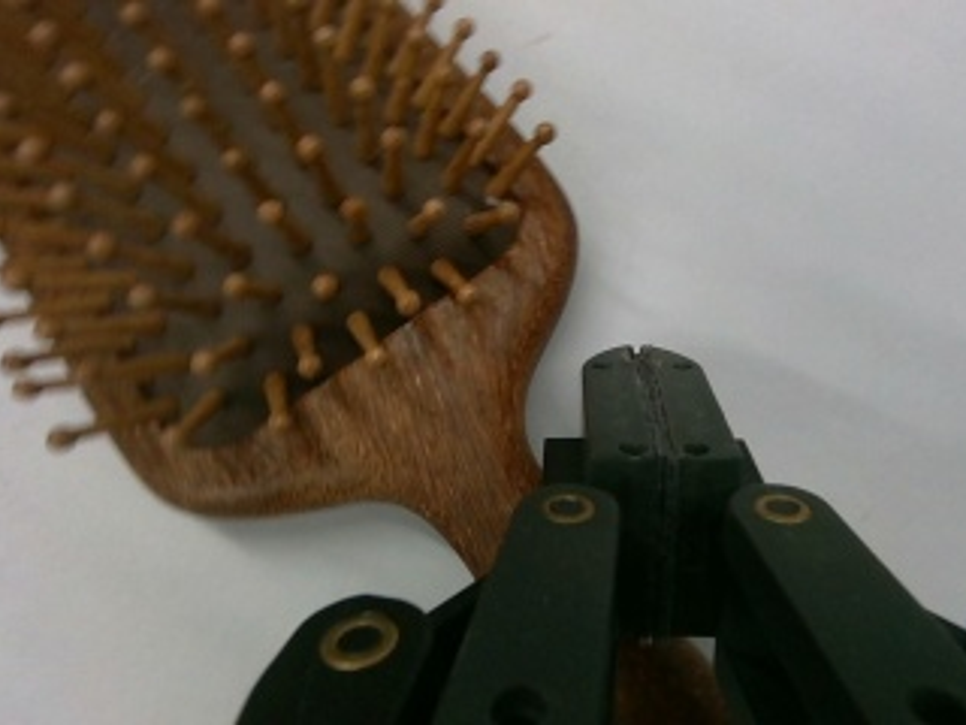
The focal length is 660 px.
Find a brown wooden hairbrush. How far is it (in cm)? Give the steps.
Position in the image: (261, 188)
Endpoints: (4, 286), (569, 286)
Apparent span = 569 - 4 = 565 px
True span: about 7.6 cm
Distance = focal length * true span / apparent span = 660 * 7.6 / 565 = 8.9 cm
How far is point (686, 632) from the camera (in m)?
0.078
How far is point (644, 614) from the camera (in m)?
0.078
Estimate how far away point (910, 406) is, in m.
0.117
